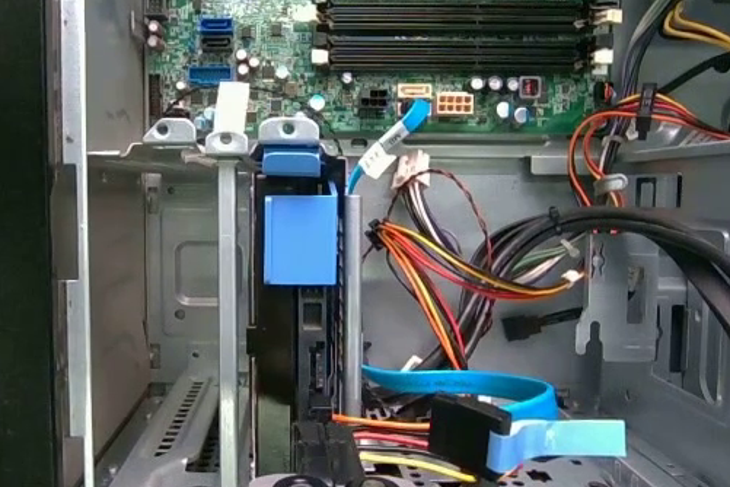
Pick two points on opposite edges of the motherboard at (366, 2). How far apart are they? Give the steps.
Actual size ~ 23.5 cm
Edge pixels: (146, 2), (612, 2)
Apparent size = 612 - 146 = 466 px
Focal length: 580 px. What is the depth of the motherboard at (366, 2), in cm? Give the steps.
Distance from the camera = focal length * actual size / apparent size = 580 * 23.5 / 466 = 29.2 cm
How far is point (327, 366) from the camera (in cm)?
17.6
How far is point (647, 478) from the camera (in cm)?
22.4
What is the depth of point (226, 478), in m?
0.17
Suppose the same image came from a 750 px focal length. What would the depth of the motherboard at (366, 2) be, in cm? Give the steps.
Distance from the camera = focal length * actual size / apparent size = 750 * 23.5 / 466 = 37.8 cm
